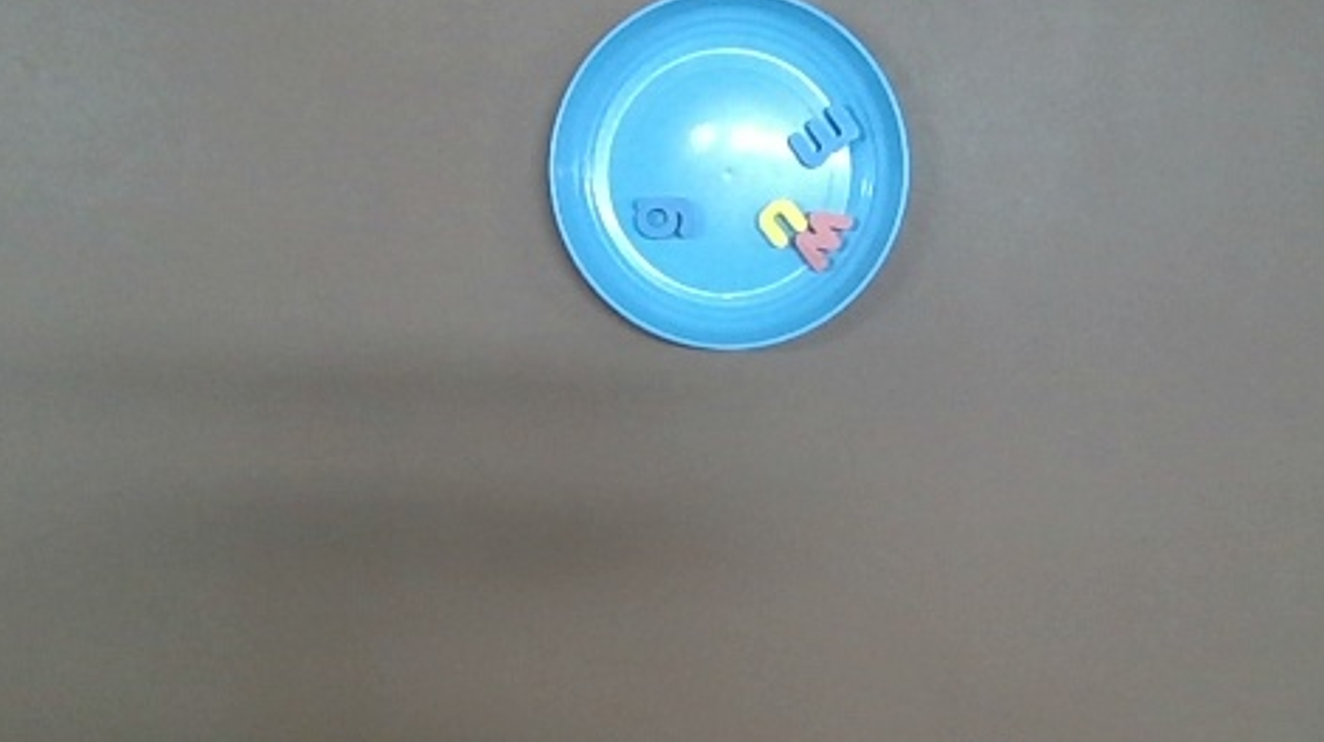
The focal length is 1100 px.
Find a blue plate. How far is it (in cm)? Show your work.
Position in the image: (729, 142)
Edge pixels: (551, 167), (907, 167)
Size in pixels = 907 - 551 = 356 px
Real size ~ 19.7 cm
Depth = focal length * real size / size in pixels = 1100 * 19.7 / 356 = 60.9 cm
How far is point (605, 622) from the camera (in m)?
0.660
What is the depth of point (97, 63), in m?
0.615
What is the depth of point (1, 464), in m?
0.646
